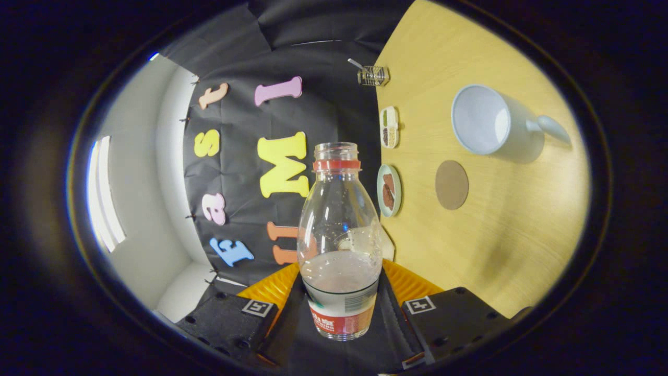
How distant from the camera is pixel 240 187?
826mm

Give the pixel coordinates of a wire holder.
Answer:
(373, 75)

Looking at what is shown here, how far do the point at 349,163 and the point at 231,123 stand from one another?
999mm

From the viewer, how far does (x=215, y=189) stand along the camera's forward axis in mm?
821

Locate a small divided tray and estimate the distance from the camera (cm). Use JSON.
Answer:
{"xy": [389, 127], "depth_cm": 52.6}

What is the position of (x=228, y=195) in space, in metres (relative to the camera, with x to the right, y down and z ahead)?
(-0.643, 0.034, 0.830)

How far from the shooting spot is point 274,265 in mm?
890

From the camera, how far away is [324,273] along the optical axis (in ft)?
0.310

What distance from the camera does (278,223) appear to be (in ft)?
2.831

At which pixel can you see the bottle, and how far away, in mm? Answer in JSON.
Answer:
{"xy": [338, 240], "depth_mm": 95}

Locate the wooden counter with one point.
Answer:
(501, 250)

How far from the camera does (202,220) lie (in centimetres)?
84.5

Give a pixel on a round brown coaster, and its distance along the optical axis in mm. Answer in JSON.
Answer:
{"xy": [451, 185], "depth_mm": 257}

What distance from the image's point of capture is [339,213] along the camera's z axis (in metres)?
0.097

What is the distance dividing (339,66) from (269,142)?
0.651m

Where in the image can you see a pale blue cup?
(488,123)

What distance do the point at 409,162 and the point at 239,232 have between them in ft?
3.235

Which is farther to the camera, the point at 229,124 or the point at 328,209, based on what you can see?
the point at 229,124

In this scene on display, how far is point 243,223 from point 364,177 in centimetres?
75.0

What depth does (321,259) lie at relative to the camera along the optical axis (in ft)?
0.313

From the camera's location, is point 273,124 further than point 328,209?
Yes

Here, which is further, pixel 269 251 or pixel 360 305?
pixel 269 251

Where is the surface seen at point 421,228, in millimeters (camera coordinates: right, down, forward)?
(205, 111, 370)
